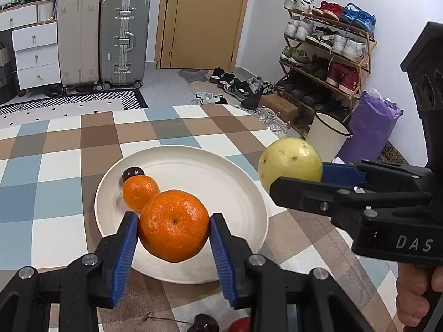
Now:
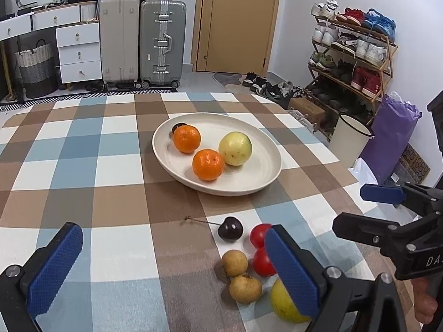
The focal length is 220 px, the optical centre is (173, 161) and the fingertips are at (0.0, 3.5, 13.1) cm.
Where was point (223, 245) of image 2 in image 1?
out of view
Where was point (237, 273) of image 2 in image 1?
out of view
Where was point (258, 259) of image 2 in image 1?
out of view
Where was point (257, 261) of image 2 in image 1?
out of view
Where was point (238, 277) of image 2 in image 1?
out of view
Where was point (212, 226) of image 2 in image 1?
[181, 325]
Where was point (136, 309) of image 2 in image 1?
out of view
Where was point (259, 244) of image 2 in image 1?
out of view
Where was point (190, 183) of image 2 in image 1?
[151, 271]
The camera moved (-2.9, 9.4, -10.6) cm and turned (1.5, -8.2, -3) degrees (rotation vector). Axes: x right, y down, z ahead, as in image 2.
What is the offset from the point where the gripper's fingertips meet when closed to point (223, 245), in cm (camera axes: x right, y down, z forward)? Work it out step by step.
Match in image 1: out of view, so can't triangulate
Depth ≈ 27.5 cm
Right of the camera ≈ 6.7 cm
Down from the camera ≈ 11.3 cm
From the fingertips = (right, down, depth) - fingertips = (6.7, 11.3, 27.5) - (0.0, 3.5, 13.1) = (6.7, 7.8, 14.4) cm
Between the fingers? no
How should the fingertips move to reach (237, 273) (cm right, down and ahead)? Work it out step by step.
Match in image 1: out of view, so can't triangulate
Depth ≈ 22.3 cm
Right of the camera ≈ 7.4 cm
Down from the camera ≈ 13.0 cm
From the fingertips = (right, down, depth) - fingertips = (7.4, 13.0, 22.3) - (0.0, 3.5, 13.1) = (7.4, 9.5, 9.2) cm
Between the fingers? no
